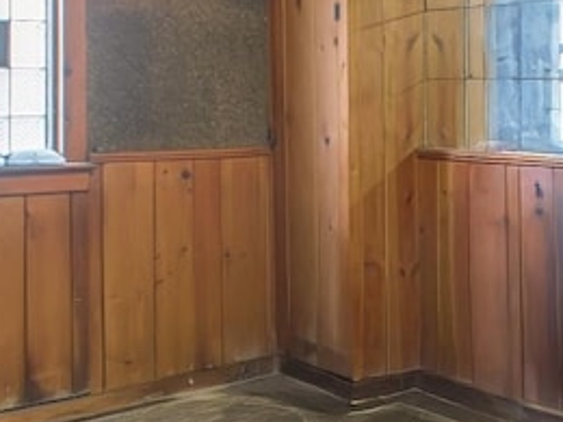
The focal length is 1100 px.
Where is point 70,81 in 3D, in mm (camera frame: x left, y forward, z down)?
(835, 4606, -518)

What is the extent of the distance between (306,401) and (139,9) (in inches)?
70.6

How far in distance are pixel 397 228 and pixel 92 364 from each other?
1402 millimetres

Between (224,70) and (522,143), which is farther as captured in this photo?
(224,70)

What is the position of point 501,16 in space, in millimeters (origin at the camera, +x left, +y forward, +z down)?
(-865, 4293, -770)

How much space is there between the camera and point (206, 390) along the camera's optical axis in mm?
4961

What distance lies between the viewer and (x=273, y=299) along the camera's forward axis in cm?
516

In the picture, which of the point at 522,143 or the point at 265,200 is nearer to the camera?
the point at 522,143

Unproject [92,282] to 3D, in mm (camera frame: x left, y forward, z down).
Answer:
(780, 4727, 302)

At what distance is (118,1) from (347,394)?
1.89 metres

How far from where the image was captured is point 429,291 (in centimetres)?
470

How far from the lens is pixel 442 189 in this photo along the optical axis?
15.0 ft

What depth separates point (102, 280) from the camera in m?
4.75

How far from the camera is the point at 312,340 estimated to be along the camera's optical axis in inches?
193

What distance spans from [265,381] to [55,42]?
68.1 inches

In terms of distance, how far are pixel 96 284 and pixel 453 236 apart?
4.95 ft

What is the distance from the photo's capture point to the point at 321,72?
15.5 feet

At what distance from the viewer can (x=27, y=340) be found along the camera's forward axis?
4574mm

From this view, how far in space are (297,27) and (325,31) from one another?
246 millimetres

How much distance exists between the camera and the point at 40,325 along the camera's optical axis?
4.61 m
